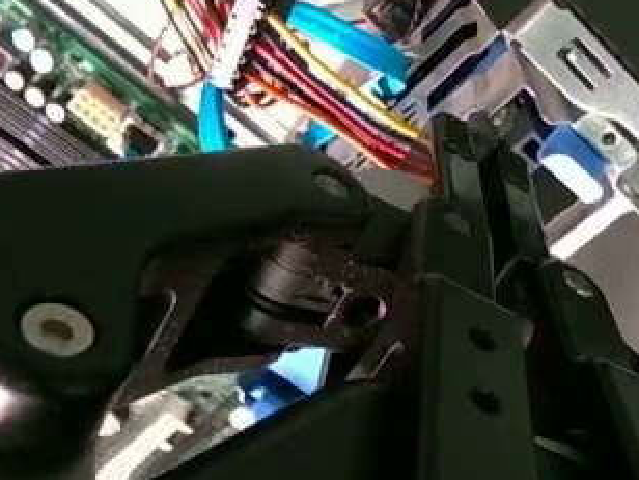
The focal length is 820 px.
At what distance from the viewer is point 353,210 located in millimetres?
113

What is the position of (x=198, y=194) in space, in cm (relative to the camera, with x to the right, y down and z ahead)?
(-1.4, -0.5, 9.9)

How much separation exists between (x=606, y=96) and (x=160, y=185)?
0.104 m

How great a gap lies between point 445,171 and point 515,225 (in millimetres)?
15

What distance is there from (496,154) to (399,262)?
0.049 m

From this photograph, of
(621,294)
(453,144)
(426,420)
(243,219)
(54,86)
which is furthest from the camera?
(54,86)

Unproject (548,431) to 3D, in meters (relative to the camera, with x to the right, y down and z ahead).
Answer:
(0.030, 0.025, 0.104)

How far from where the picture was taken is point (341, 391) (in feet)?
0.290

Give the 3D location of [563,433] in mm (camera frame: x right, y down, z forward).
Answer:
(31, 24, 101)

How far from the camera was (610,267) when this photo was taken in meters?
0.280

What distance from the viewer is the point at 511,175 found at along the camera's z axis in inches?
5.84

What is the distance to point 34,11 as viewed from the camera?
0.325 meters

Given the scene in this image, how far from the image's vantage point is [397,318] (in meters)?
0.102

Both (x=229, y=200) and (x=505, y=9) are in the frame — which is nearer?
(x=229, y=200)

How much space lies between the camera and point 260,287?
111 mm

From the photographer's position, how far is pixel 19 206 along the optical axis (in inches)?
3.32

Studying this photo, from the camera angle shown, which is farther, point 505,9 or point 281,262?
point 505,9

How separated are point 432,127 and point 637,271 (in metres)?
0.139

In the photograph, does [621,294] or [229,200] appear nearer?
[229,200]

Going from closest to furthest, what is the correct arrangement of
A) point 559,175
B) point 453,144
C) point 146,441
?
1. point 453,144
2. point 559,175
3. point 146,441

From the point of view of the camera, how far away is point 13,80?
1.075ft

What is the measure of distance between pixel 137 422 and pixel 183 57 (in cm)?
20.0

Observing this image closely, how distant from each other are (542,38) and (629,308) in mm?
130
